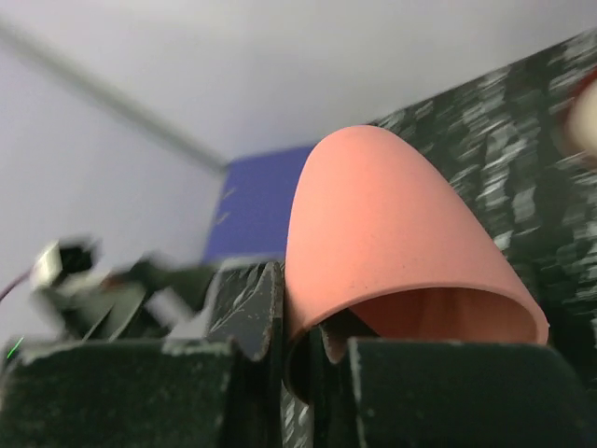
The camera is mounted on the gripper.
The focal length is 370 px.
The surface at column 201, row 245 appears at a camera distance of 1022 millimetres.
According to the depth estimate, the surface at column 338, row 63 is 705 millimetres from the camera.
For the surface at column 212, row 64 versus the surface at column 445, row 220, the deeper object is the surface at column 212, row 64.
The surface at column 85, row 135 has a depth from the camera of 842 millimetres.
